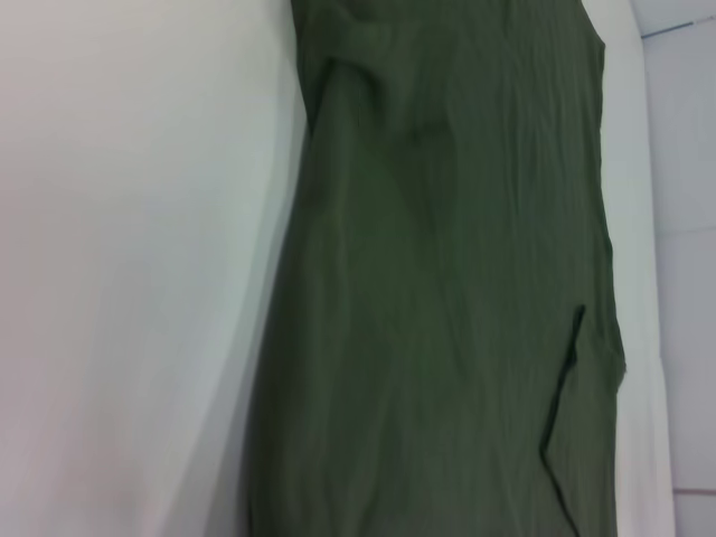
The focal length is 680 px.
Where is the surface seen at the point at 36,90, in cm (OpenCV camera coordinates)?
(-7.6, -4.5, 16.8)

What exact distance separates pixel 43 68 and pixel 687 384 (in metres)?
0.98

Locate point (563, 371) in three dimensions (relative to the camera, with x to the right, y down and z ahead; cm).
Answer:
(16.3, 7.6, 52.6)

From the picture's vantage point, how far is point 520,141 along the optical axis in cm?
50.8

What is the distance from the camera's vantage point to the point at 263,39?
0.25m

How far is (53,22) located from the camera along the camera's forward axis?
6.85 inches

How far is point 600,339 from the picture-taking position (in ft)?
2.03

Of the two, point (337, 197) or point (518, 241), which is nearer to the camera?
point (337, 197)

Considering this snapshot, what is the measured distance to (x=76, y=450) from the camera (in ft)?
0.54

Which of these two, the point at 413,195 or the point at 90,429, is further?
the point at 413,195

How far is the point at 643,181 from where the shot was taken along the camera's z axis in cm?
102.7

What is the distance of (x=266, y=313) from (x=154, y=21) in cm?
9.8

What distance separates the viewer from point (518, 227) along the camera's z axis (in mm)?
479

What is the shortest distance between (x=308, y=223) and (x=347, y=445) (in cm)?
8.6

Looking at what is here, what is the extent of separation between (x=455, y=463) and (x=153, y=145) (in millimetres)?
226

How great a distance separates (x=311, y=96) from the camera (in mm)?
267

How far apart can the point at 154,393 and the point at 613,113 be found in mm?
824

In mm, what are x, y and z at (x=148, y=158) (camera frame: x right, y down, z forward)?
(-58, -33, 196)

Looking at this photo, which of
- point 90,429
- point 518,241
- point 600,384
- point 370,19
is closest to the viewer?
point 90,429

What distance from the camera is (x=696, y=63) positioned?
1139mm

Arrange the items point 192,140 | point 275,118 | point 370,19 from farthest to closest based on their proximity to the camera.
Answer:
point 370,19, point 275,118, point 192,140

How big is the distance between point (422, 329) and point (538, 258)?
0.22 m

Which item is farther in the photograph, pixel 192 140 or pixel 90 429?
pixel 192 140
